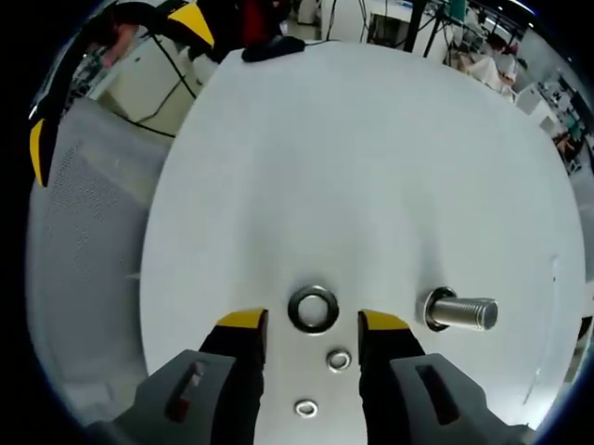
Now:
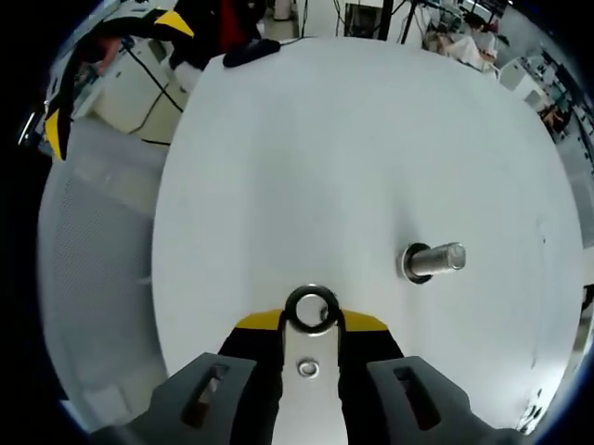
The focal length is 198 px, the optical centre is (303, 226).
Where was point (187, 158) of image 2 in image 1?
[190, 155]
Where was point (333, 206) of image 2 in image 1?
[355, 234]
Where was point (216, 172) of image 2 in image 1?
[221, 176]
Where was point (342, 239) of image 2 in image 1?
[360, 275]
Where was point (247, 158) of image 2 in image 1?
[259, 163]
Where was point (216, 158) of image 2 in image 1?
[223, 159]
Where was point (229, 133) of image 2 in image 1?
[242, 131]
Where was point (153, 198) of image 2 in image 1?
[149, 195]
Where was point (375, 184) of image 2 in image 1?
[403, 212]
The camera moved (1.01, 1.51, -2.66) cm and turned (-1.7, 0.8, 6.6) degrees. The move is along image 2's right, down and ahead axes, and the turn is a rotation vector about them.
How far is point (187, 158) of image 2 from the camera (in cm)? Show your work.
Same point in image 1: (190, 155)
Lens distortion: too large to triangulate
Depth ≈ 19.8 cm
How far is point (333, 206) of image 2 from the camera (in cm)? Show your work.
Same point in image 1: (355, 234)
Lens distortion: small
Corrected for the turn = (355, 234) rotated by (1.7, -0.8, -6.6) degrees = (352, 222)
Parallax in x = 352 − 333 = 19 px
Pixels from centre = 352 − 303 = 49 px
Depth = (focal length × move right − pixels from centre × move ahead) / parallax = (198 × 1.01 − 49 × (-2.66)) / 19 = (199.98 − (-130.34)) / 19 = 330.32 / 19 = 17.4 cm
